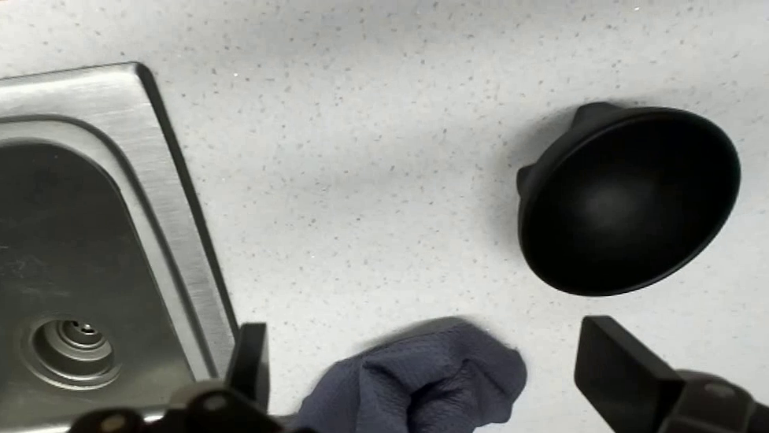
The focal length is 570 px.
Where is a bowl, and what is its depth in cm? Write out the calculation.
Position in the image: (628, 201)
Edges: (519, 199), (737, 199)
Apparent size = 737 - 519 = 218 px
True size ≈ 12.6 cm
Distance = focal length * true size / apparent size = 570 * 12.6 / 218 = 32.9 cm
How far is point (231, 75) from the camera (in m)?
0.339
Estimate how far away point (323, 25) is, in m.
0.324
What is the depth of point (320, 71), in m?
0.339
